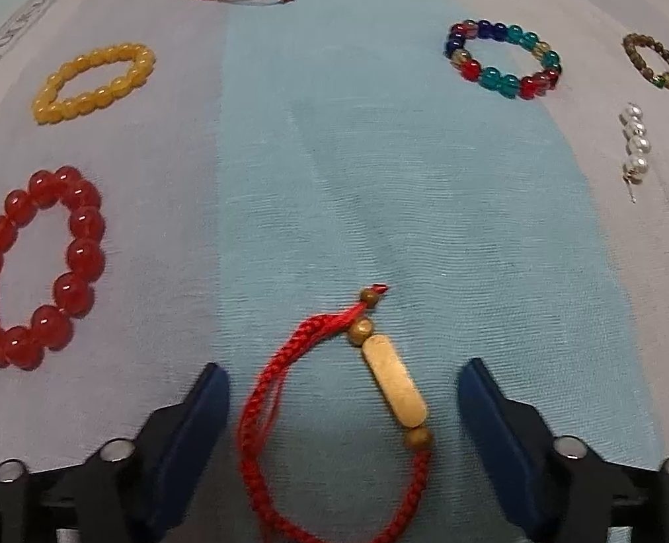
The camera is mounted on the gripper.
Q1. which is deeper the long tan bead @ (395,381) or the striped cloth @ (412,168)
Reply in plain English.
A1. Comparing the long tan bead @ (395,381) with the striped cloth @ (412,168), the object at greater depth is the striped cloth.

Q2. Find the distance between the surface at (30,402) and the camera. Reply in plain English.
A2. The surface at (30,402) lies at roughly 10.1 centimeters from the camera.

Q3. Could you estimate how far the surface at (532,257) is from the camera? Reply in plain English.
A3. The photo places the surface at (532,257) at a depth of 12.6 centimeters.

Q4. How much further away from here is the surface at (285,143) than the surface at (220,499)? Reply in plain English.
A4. The difference in camera distance, the surface at (285,143) minus the surface at (220,499), is 5.3 centimeters.

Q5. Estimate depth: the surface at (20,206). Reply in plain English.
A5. The camera sees the surface at (20,206) at a depth of 12.8 centimeters.

